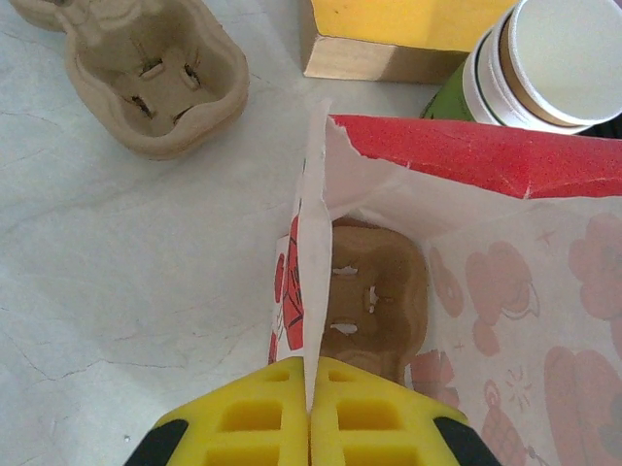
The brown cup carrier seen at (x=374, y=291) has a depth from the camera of 291 millimetres.
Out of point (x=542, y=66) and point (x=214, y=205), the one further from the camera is point (x=214, y=205).
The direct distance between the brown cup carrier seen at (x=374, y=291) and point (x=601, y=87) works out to 189 millimetres.
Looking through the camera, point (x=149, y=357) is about 287 millimetres away.
